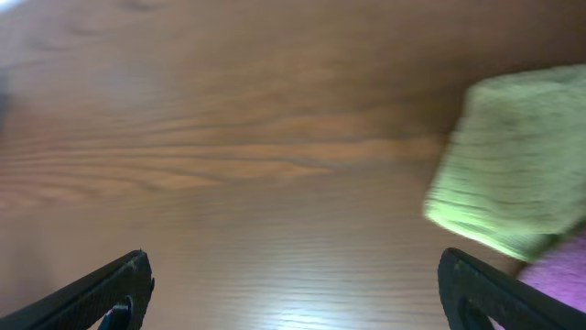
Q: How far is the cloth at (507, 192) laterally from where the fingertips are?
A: 13.4 cm right
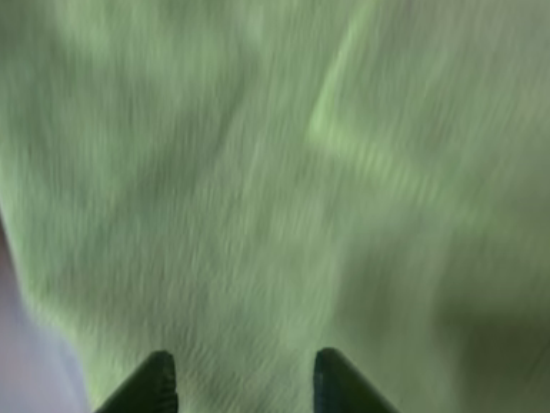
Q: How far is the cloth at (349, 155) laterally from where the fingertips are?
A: 3.3 cm right
